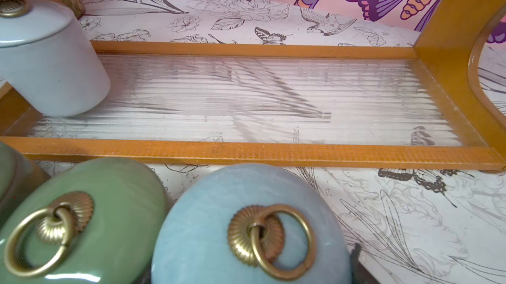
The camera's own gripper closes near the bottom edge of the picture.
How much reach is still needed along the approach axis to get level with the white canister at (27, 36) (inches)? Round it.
5 in or so.
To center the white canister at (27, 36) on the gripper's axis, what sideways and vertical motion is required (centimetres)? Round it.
Go 17 cm left and 9 cm up.
